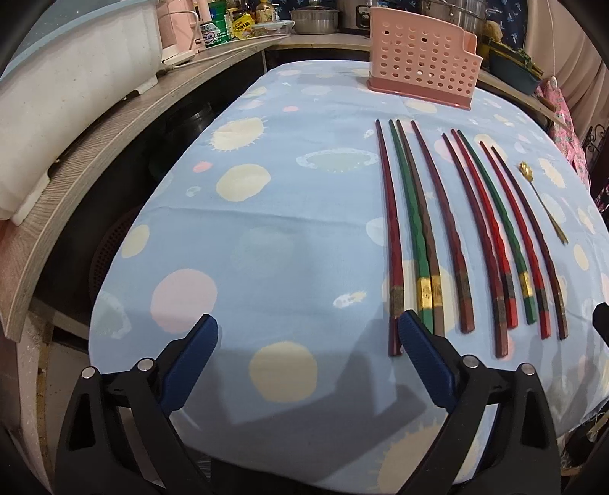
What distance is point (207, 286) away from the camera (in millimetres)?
140

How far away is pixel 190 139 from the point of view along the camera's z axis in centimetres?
45.4

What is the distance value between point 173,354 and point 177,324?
6.0 cm

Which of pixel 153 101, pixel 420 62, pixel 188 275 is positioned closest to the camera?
pixel 188 275

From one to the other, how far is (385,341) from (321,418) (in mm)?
54

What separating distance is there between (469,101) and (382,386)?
43.4cm

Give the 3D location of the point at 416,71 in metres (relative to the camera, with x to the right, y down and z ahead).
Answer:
(0.171, -0.267, 0.252)

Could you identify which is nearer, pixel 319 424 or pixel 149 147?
pixel 319 424

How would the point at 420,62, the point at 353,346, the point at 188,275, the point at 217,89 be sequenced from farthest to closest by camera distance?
the point at 217,89 > the point at 420,62 > the point at 188,275 > the point at 353,346

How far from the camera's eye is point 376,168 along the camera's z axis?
7.45 inches

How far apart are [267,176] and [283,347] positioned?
0.450 feet

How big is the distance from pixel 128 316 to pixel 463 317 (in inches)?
8.83

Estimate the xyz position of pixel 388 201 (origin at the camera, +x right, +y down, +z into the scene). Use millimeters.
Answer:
(64, -35, 167)

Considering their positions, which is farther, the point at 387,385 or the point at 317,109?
the point at 317,109

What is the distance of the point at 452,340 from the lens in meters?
0.110

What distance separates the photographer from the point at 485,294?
0.121 metres

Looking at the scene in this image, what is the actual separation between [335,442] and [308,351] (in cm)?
5.3

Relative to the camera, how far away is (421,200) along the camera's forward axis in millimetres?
165

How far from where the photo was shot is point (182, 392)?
0.069 m

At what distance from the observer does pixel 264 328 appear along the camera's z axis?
12.4 cm

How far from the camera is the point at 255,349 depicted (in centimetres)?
11.7

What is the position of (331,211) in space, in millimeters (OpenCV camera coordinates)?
(19, -26, 166)

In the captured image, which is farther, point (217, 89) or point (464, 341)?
point (217, 89)
